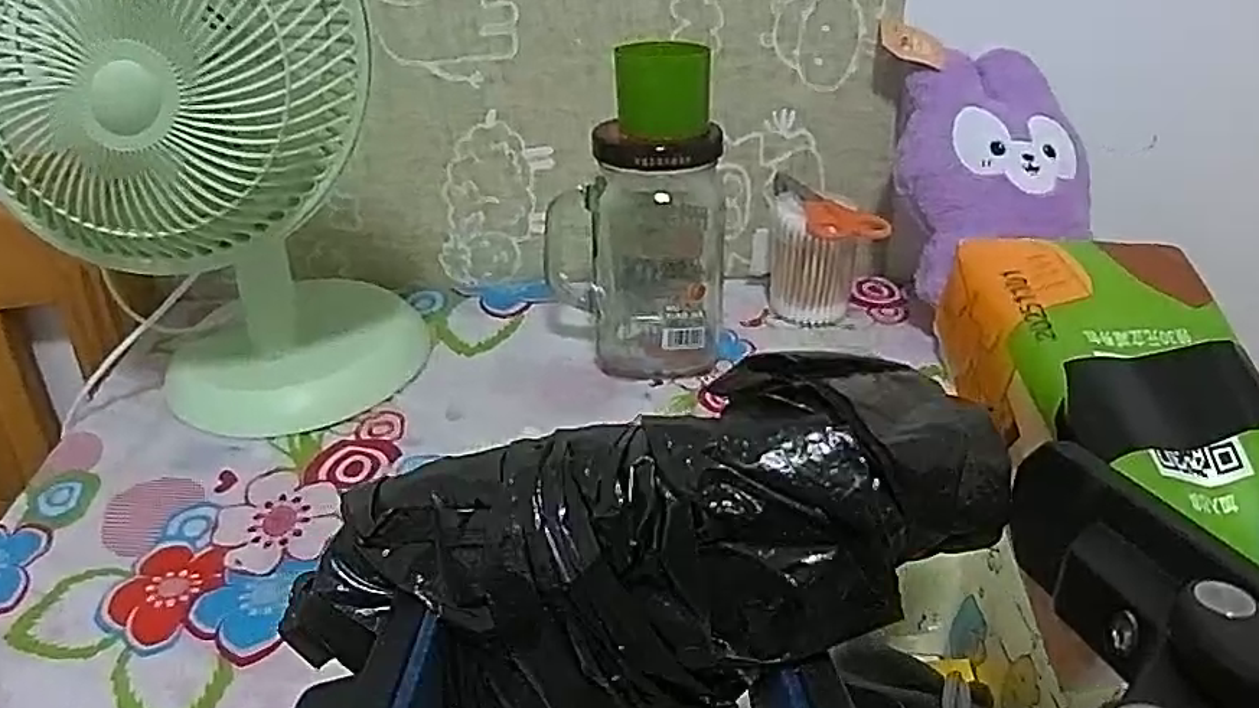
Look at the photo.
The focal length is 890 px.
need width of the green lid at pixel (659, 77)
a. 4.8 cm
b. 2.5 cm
a.

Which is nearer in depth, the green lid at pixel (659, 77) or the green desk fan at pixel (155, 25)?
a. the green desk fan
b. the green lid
a.

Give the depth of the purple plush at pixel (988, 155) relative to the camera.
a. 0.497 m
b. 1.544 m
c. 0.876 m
a.

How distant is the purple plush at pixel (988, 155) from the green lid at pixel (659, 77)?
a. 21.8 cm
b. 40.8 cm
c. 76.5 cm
a.

